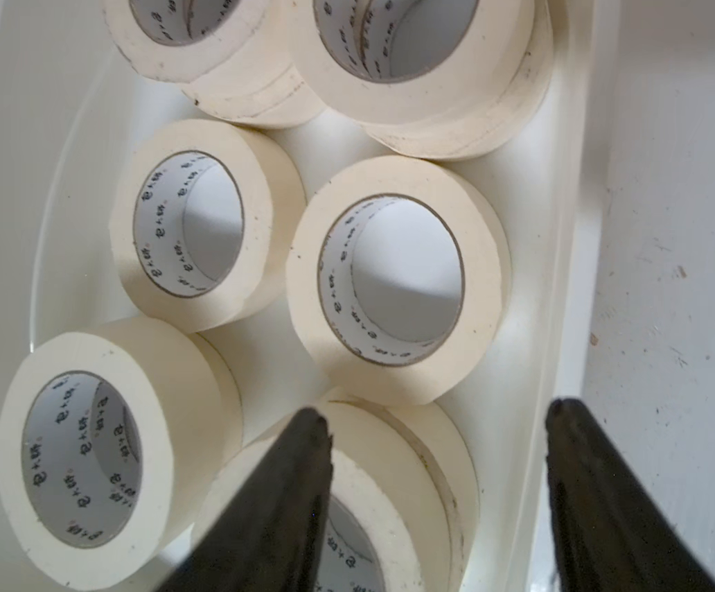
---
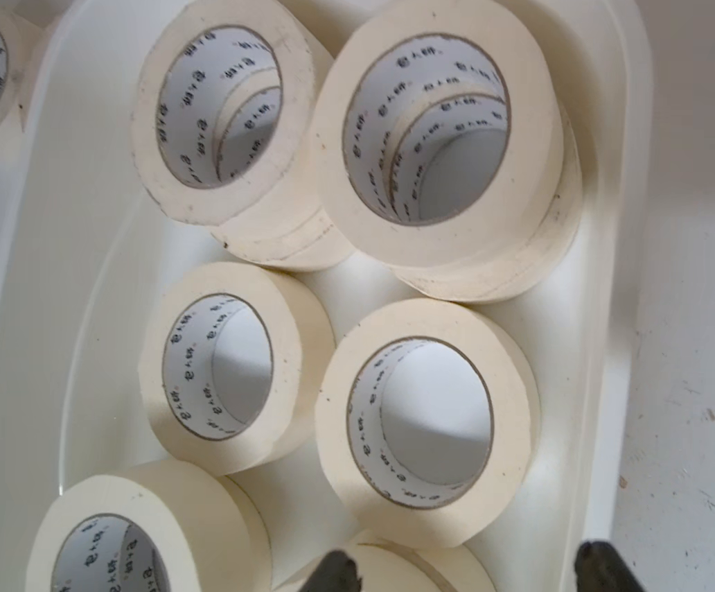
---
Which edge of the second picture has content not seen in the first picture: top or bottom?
top
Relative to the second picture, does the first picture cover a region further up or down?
down
